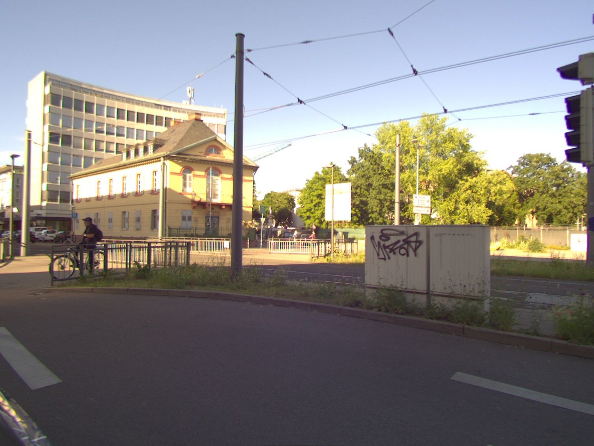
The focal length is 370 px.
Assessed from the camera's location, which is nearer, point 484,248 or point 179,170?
point 484,248

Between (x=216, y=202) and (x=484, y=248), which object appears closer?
(x=484, y=248)

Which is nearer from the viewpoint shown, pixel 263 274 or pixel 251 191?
pixel 263 274

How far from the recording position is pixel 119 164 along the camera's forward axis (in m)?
43.6

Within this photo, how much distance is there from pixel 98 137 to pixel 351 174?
46.7m

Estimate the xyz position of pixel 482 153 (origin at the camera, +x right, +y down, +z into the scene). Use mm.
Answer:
(30659, -11144, 60555)

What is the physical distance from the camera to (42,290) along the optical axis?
790 cm

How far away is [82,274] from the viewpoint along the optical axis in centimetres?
970

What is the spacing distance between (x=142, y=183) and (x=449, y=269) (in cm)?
4054

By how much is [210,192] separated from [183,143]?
5836 mm

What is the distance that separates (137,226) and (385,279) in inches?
1471

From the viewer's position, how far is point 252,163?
42.4 m

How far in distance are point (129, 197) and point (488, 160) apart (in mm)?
53102

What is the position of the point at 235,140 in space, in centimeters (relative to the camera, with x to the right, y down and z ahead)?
(-158, -208, 964)

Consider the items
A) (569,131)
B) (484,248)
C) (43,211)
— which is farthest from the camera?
(43,211)

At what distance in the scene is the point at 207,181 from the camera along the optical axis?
40309mm

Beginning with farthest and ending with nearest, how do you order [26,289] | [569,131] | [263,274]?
[263,274] → [26,289] → [569,131]

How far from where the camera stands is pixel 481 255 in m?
5.39

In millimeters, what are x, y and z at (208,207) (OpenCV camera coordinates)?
(-9544, -1623, 39971)

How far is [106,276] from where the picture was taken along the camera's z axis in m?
9.50

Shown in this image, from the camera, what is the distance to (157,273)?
31.1 feet

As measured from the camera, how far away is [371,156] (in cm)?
6610

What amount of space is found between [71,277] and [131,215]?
35.8 meters
